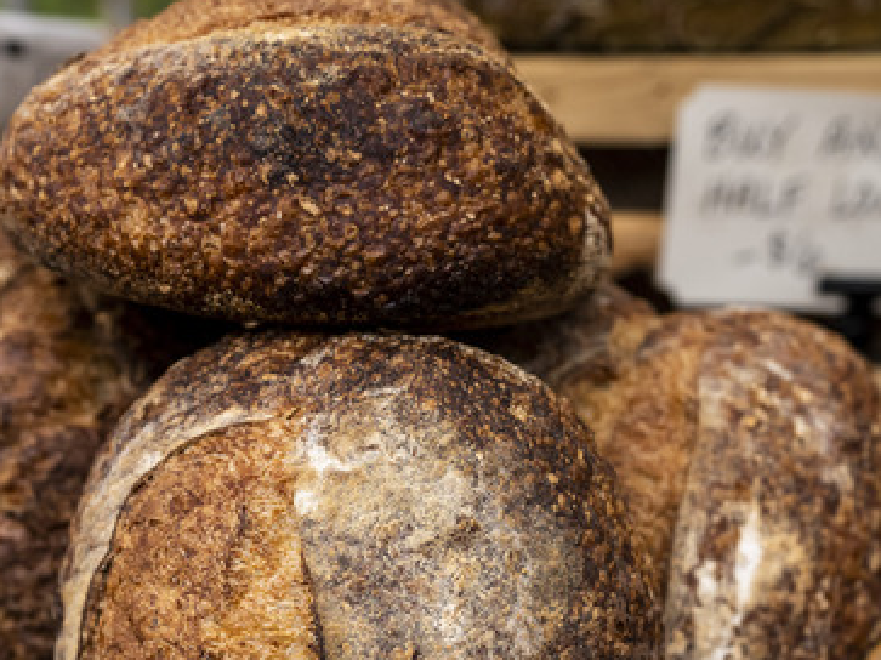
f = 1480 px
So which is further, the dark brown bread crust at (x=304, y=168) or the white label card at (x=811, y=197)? The white label card, by depth.
